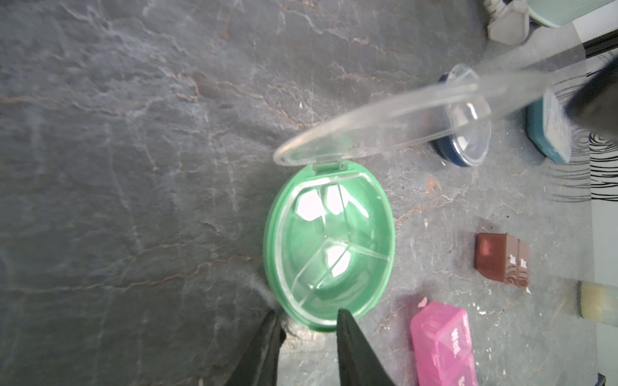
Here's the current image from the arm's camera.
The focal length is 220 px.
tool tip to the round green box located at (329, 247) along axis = 2.4 centimeters
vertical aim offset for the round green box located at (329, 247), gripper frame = 1.6 centimeters up
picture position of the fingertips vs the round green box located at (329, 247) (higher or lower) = lower
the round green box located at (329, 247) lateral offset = 1.1 centimeters right
